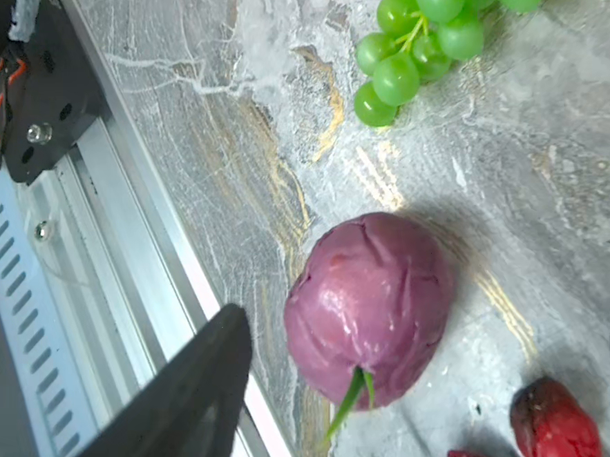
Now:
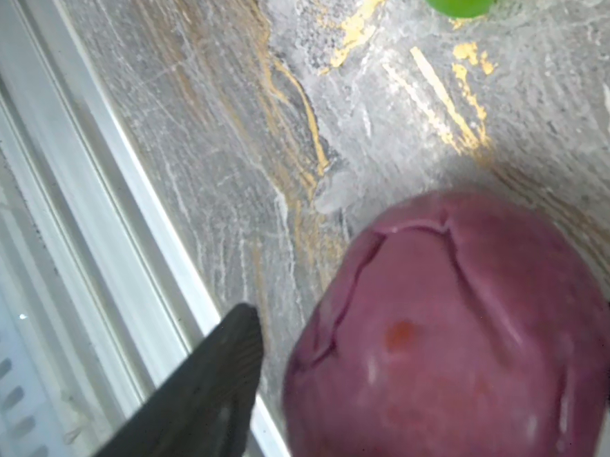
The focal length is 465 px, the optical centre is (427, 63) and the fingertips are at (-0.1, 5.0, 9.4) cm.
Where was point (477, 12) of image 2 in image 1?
[388, 124]
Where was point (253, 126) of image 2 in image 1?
[265, 203]
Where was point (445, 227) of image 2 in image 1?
[362, 222]
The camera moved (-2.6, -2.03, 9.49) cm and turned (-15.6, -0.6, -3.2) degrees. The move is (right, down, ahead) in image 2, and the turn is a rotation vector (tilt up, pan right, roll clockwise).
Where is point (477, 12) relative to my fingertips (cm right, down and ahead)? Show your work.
Same point in image 1: (388, 124)
Lens distortion: small
Corrected for the turn = (388, 124) rotated by (15.6, 0.6, 3.2) degrees = (393, -5)
Parallax in x = 393 - 477 = -84 px
Pixels from centre = 393 - 427 = -34 px
Depth = (focal length * move right - pixels from centre * move ahead) / parallax = (465 * (-2.6) - (-34) * 9.49) / (-84) = (-1209 - (-322.66)) / (-84) = -886.34 / (-84) = 10.6 cm
Right of the camera = (x - centre x) * depth / focal length = (477 - 427) * 10.6 / 465 = 1.1 cm
Down from the camera = (y - centre y) * depth / focal length = (12 - 63) * 10.6 / 465 = -1.2 cm
Offset = (right, down, depth) - fingertips = (1.1, -1.2, 10.6) - (-0.1, 5.0, 9.4) = (1.2, -6.2, 1.2) cm
Would closing now pinch that exact spot? no
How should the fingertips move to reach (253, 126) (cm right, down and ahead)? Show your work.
Same point in image 1: (265, 203)
Lens distortion: small, but non-square pixels can throw off triangulation
Depth by eye ≈ 13.2 cm
Right of the camera = (x - centre x) * depth / focal length = (253 - 427) * 13.2 / 465 = -4.9 cm
Down from the camera = (y - centre y) * depth / focal length = (126 - 63) * 13.2 / 465 = 1.8 cm
Offset = (right, down, depth) - fingertips = (-4.9, 1.8, 13.2) - (-0.1, 5.0, 9.4) = (-4.8, -3.2, 3.8) cm
Would closing now pinch that exact spot? no
